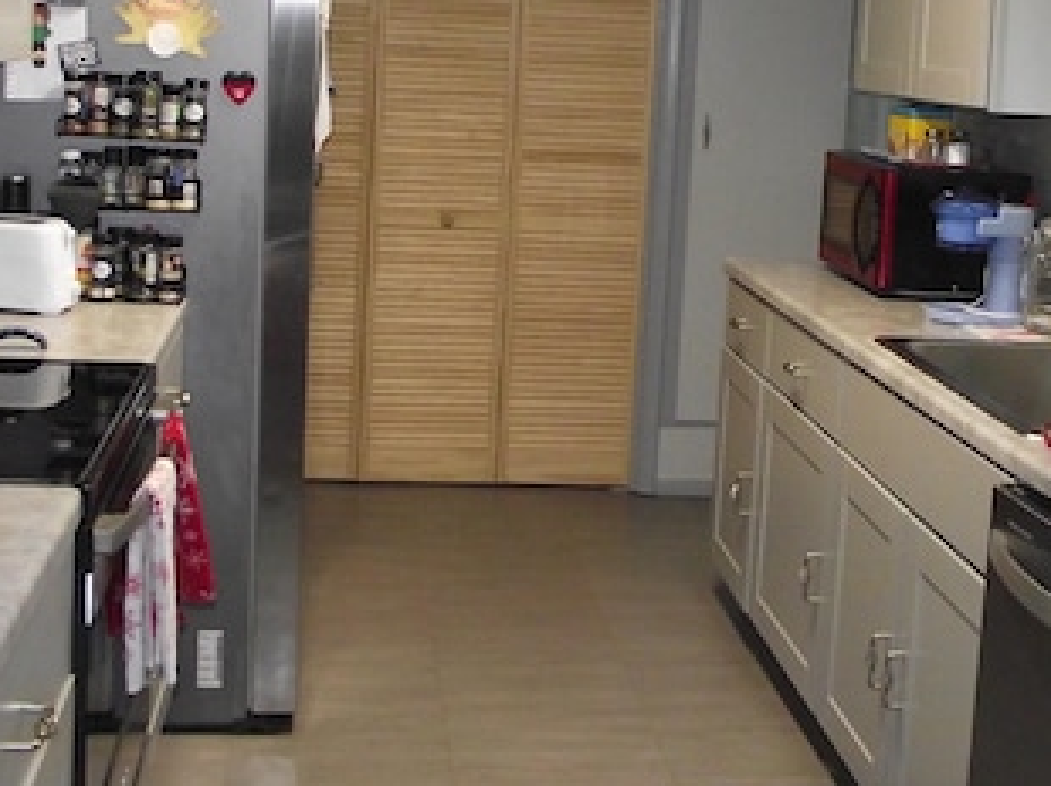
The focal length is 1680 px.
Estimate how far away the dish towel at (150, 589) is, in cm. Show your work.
Endpoints: (155, 460), (157, 686)
Physical size ~ 34.5 cm
Size in the image = sqrt((157 - 155)**2 + (686 - 460)**2) = 226 px
Distance from the camera = focal length * physical size / size in the image = 1680 * 34.5 / 226 = 256.5 cm
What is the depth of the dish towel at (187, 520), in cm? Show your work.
Endpoints: (175, 408), (199, 608)
Physical size ~ 36.2 cm
Size in the image = sqrt((199 - 175)**2 + (608 - 408)**2) = 201 px
Distance from the camera = focal length * physical size / size in the image = 1680 * 36.2 / 201 = 302.6 cm
